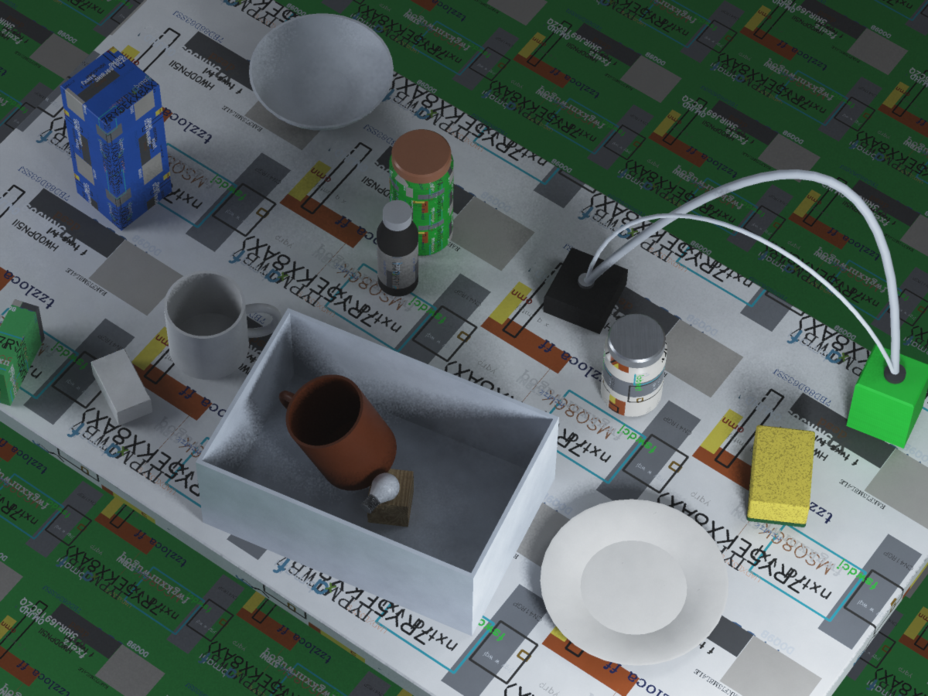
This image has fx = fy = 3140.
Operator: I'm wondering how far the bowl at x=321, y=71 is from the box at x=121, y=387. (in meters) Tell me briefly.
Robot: Just about 0.5 m.
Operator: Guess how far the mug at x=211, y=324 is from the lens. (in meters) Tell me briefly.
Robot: About 3.3 m.
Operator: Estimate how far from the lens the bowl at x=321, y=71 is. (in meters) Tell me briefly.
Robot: 3.5 m, roughly.
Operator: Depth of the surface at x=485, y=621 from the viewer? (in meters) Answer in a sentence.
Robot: It's about 3.1 m away.
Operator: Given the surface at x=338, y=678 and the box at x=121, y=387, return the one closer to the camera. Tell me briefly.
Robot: the box at x=121, y=387
